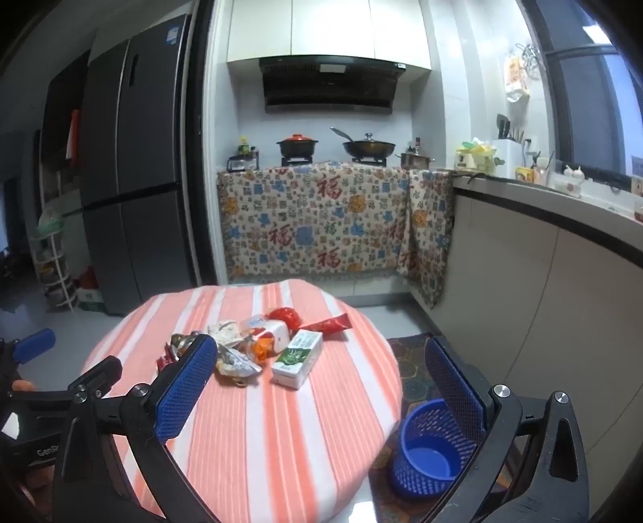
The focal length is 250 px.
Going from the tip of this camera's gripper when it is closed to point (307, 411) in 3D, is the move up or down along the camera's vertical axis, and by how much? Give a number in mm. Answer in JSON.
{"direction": "down", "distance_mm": 182}

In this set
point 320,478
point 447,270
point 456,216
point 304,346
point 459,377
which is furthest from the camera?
point 447,270

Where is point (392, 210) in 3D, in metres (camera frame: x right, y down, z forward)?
(0.382, -0.294, 1.226)

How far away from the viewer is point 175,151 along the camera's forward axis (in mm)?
1009

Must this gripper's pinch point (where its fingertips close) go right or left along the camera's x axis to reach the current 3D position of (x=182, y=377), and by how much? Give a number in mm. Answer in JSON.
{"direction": "left", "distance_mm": 53}

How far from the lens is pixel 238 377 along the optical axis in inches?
15.02

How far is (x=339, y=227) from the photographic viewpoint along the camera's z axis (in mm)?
1243

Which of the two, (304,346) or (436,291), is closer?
(304,346)

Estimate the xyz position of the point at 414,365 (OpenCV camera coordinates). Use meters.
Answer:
(0.446, 0.457, 1.024)

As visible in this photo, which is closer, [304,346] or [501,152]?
[304,346]

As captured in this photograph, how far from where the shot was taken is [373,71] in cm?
121.8

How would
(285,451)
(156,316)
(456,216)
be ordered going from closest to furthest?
(285,451) < (156,316) < (456,216)

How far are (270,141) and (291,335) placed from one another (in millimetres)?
1558

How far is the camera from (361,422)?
30.6cm

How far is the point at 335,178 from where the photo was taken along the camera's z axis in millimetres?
1151

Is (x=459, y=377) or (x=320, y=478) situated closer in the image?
(x=459, y=377)

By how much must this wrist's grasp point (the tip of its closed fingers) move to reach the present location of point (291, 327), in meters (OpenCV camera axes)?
(-0.055, 0.084, 0.352)

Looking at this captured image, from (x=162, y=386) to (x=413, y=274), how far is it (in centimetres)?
135.4

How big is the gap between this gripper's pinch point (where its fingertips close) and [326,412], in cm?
26.9

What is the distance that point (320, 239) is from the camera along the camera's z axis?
1.262m

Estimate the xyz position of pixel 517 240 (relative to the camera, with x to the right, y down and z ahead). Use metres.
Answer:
(0.586, -0.076, 0.553)

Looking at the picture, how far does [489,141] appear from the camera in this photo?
3.355 feet

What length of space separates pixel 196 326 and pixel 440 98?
1.684m

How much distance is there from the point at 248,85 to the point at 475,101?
1.572 m

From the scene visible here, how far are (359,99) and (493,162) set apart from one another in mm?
989

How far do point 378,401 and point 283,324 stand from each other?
0.764ft

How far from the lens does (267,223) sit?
121.7 cm
